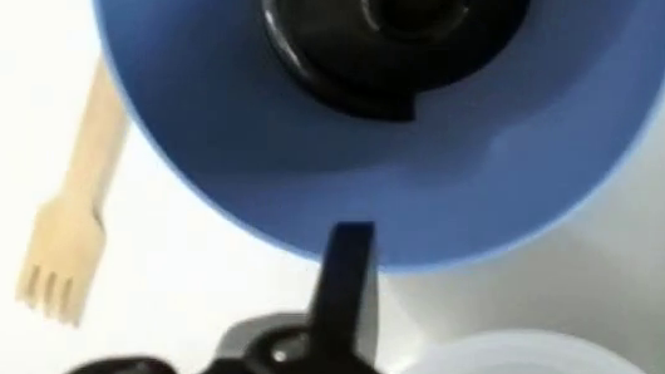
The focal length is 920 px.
d(the spot at (604, 364), the blue bowl near (619, 15)) = 12.4cm
the blue bowl near (619, 15) camera depth = 27.6cm
nearer to lens (the spot at (604, 364) / the spot at (33, 128)) = the spot at (604, 364)
